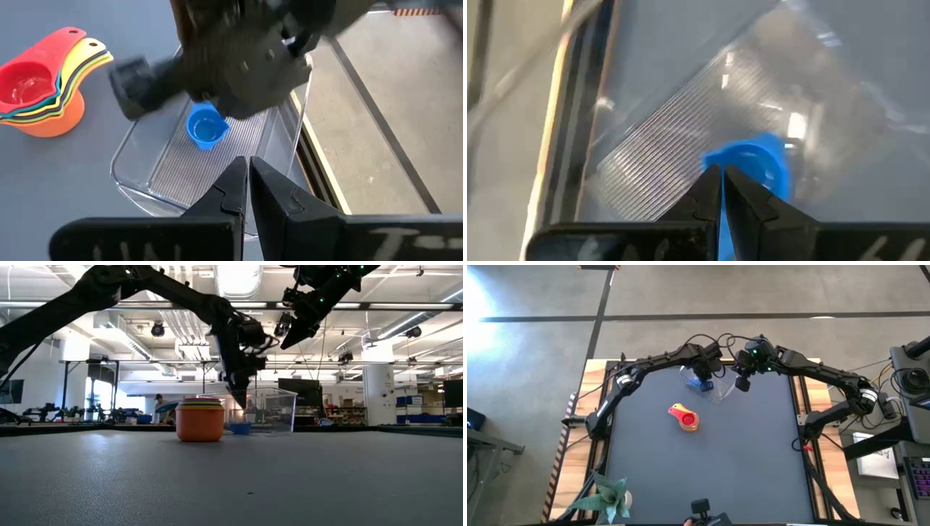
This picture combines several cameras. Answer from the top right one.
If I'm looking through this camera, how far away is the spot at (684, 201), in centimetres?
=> It's 7.0 cm away.
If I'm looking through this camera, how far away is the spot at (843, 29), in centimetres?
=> It's 15.5 cm away.
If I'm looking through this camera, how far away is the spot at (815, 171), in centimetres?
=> It's 16.3 cm away.
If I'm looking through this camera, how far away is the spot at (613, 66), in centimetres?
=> It's 17.3 cm away.
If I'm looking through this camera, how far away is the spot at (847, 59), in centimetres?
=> It's 15.5 cm away.
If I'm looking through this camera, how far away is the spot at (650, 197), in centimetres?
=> It's 17.8 cm away.
